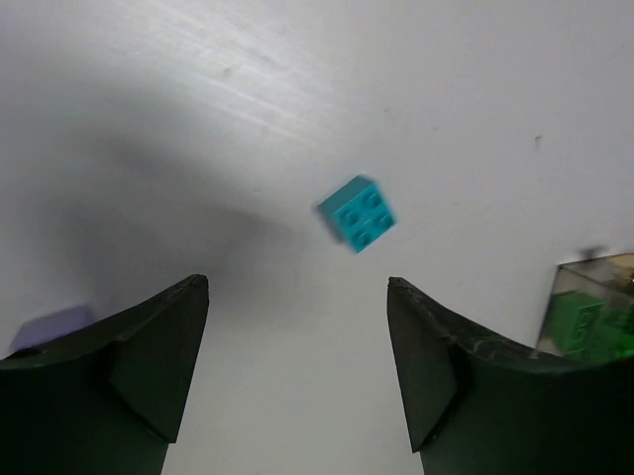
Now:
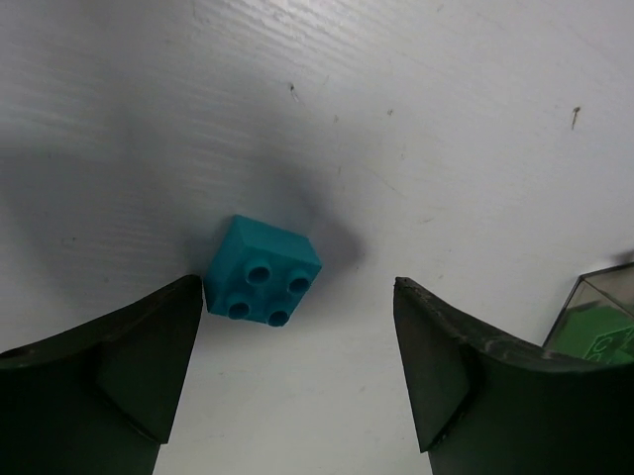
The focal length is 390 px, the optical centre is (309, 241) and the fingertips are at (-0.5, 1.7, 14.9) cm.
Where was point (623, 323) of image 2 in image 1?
[603, 299]
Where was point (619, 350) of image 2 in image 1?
[600, 323]
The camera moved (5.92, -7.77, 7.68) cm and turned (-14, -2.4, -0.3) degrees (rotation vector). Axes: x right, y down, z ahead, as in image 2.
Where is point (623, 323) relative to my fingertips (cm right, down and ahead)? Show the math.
Match in image 1: (603, 299)
Lens distortion: small
Without the rotation = (603, 299) rotated by (14, 2.4, 0.3) degrees = (627, 205)
Disparity in y = 205 - 323 = -118 px
Pixels from centre = 205 - 241 = -36 px
Depth = (focal length * move down - pixels from centre * move ahead) / disparity = (390 * (-7.77) - (-36) * 7.68) / (-118) = (-3030.3 - (-276.48)) / (-118) = -2753.82 / (-118) = 23.3 cm
Right of the camera ~ 19.0 cm
Down from the camera ~ 5.0 cm
From the fingertips = (right, down, depth) - fingertips = (19.0, 5.0, 23.3) - (-0.5, 1.7, 14.9) = (19.5, 3.3, 8.4) cm
Between the fingers? no
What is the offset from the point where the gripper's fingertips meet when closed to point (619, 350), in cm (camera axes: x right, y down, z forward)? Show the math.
Match in image 1: (600, 323)
Lens distortion: small
Without the rotation = (600, 323) rotated by (14, 2.4, 0.3) degrees = (619, 229)
Disparity in y = 229 - 350 = -121 px
Pixels from centre = 229 - 241 = -12 px
Depth = (focal length * move down - pixels from centre * move ahead) / disparity = (390 * (-7.77) - (-12) * 7.68) / (-121) = (-3030.3 - (-92.16)) / (-121) = -2938.14 / (-121) = 24.3 cm
Right of the camera ~ 19.6 cm
Down from the camera ~ 6.9 cm
From the fingertips = (right, down, depth) - fingertips = (19.6, 6.9, 24.3) - (-0.5, 1.7, 14.9) = (20.1, 5.2, 9.4) cm
Between the fingers? no
